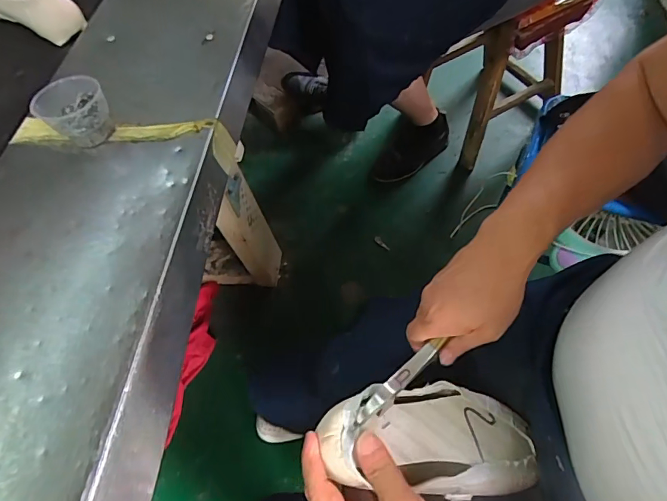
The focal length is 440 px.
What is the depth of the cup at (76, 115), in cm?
45.0
